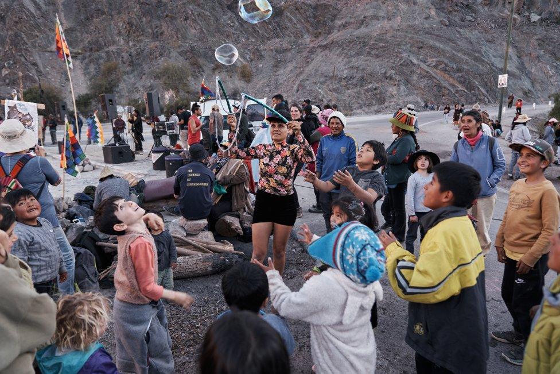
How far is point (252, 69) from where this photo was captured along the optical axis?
54.6 m

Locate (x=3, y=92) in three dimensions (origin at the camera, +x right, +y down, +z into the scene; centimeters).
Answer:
(-3050, -1043, 4228)

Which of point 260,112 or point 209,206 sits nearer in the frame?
point 209,206

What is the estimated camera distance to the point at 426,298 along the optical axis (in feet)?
6.35

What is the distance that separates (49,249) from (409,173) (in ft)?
13.6

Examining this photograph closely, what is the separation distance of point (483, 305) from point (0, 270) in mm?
2253

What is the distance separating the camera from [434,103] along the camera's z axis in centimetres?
4159

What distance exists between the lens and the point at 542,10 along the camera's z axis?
209 feet

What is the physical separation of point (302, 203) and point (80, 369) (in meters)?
5.87

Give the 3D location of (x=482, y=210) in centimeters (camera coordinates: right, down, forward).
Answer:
(228, 27, 433)

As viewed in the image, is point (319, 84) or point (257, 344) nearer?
point (257, 344)

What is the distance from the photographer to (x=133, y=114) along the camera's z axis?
50.6 feet

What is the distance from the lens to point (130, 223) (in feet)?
7.82

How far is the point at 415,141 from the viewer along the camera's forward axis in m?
6.10

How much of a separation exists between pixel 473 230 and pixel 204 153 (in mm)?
4026

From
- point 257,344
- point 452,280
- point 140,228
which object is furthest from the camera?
point 140,228

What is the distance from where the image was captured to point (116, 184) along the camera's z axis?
194 inches

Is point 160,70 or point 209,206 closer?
point 209,206

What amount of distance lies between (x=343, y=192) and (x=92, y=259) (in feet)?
9.19

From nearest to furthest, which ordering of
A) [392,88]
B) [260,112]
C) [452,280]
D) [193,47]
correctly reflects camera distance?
[452,280] → [260,112] → [392,88] → [193,47]

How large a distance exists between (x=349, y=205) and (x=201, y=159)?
11.3ft

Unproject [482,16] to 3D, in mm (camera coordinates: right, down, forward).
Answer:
(32319, -27154, 61156)

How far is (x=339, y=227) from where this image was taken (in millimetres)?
2051
